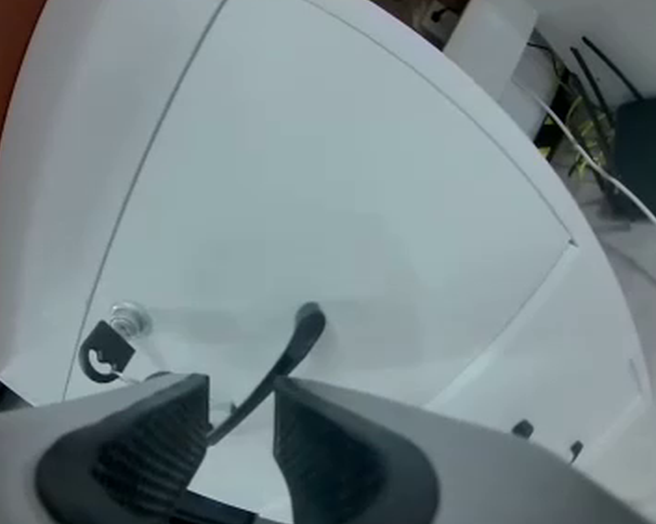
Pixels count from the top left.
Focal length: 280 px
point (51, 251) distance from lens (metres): 0.094
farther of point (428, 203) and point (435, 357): point (435, 357)
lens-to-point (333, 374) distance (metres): 0.142
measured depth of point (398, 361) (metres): 0.146
